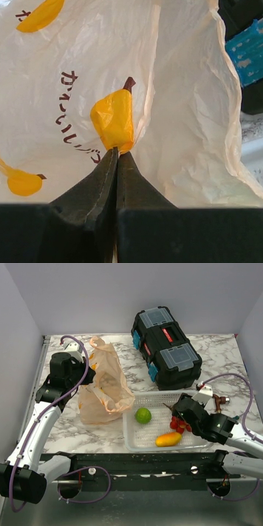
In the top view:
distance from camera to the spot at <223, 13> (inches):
14.6
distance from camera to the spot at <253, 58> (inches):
14.4
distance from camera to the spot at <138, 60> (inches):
5.8
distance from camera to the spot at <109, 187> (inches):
3.8
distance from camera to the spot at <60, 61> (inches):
6.4
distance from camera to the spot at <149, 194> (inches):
3.5
